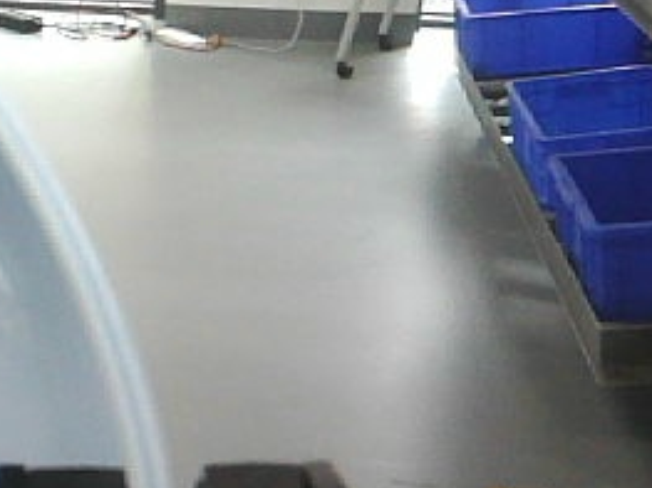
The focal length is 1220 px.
Q1. Estimate how far the spot at (95,457) lies from the spot at (425,412) in the physical scene. Use m.
A1. around 2.06m

Q2. What's the distance between the spot at (467,236) and the spot at (400,221) (m)?
A2. around 0.17m

Q3. In terms of distance to the camera, which is greater: the spot at (400,221) or the spot at (95,457)?
A3. the spot at (400,221)

